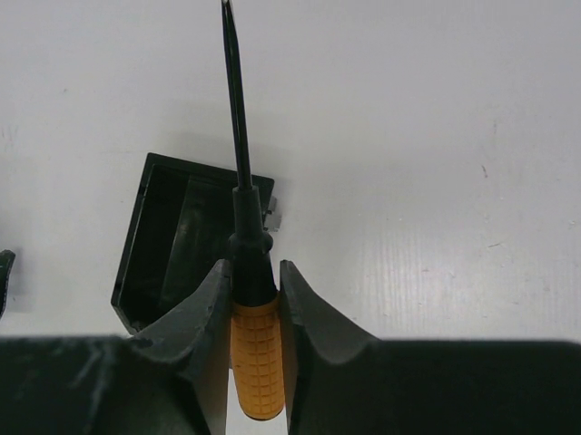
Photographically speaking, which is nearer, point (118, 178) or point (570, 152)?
point (570, 152)

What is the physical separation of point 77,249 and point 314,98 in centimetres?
31.4

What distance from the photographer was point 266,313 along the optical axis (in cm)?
9.1

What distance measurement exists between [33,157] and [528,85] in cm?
53.8

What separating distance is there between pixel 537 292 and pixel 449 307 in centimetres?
7.6

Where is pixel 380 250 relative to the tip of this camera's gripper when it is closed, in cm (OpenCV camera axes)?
(9.9, 1.3, 23.6)

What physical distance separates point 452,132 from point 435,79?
0.06 metres

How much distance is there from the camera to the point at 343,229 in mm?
391

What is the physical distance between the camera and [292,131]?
15.95 inches

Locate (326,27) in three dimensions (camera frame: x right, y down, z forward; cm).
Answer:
(3.7, -19.8, 40.9)

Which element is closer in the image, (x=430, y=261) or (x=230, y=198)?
(x=430, y=261)

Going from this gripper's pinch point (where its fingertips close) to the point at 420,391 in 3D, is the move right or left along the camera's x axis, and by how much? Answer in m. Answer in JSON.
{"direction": "right", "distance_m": 0.023}

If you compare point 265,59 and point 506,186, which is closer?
point 506,186

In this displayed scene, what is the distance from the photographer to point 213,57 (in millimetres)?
423

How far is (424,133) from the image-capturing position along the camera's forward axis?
0.39 m

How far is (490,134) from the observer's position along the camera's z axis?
379mm

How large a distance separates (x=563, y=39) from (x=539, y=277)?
0.725ft

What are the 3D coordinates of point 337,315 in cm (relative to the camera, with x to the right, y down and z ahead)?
(1.0, 2.2, 8.8)

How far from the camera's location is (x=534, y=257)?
0.37 metres

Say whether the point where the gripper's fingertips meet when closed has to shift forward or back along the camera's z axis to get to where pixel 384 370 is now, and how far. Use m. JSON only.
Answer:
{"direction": "back", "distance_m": 0.116}

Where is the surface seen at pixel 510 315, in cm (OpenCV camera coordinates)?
(19.8, 8.9, 36.5)

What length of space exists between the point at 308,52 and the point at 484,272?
0.910ft

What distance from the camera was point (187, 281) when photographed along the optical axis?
40.8 cm

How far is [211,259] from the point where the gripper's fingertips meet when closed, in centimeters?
26.8

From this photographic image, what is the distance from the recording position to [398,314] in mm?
378
